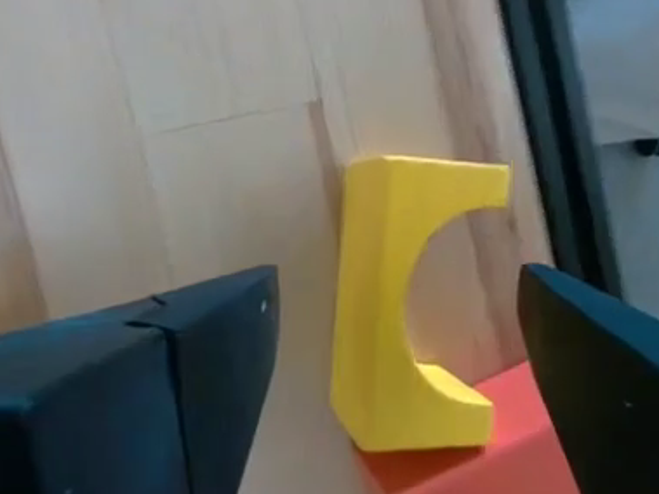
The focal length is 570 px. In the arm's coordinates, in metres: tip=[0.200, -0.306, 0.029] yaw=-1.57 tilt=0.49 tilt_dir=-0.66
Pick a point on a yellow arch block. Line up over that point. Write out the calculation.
Yellow arch block: pixel (388, 294)
Spot straight below the gripper: (390, 287)
Gap right in the picture ≈ 0.000 m
Gap up in the picture ≈ -0.001 m
Picture right, in the arm's axes = (cos(yaw), sin(yaw)) = (cos(-1.57), sin(-1.57)) = (0.001, -1.000)
Picture up, in the arm's axes = (-sin(yaw), cos(yaw)) = (1.000, 0.001)
Move = gap right × picture right + gap up × picture up = 0.000 × (0.001, -1.000) + (-0.001) × (1.000, 0.001) = (-0.001, 0.000) m
Goal = tip + move = (0.200, -0.306) + (-0.001, 0.000) = (0.199, -0.306) m
Length of the move = √((-0.001)² + 0.000²) = 0.001 m
Lined up already (within 0.02 m)? 0.001 < 0.02, so yes
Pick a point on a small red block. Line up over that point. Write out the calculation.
Small red block: pixel (501, 416)
Spot straight below the gripper: (390, 287)
Gap right in the picture ≈ 0.032 m
Gap up in the picture ≈ -0.033 m
Picture right, in the arm's axes = (cos(yaw), sin(yaw)) = (cos(-1.57), sin(-1.57)) = (0.001, -1.000)
Picture up, in the arm's axes = (-sin(yaw), cos(yaw)) = (1.000, 0.001)
Move = gap right × picture right + gap up × picture up = 0.032 × (0.001, -1.000) + (-0.033) × (1.000, 0.001) = (-0.033, -0.032) m
Goal = tip + move = (0.200, -0.306) + (-0.033, -0.032) = (0.167, -0.338) m
Length of the move = √((-0.033)² + (-0.032)²) = 0.046 m
Lined up already (within 0.02 m)? 0.046 ≥ 0.02, so no
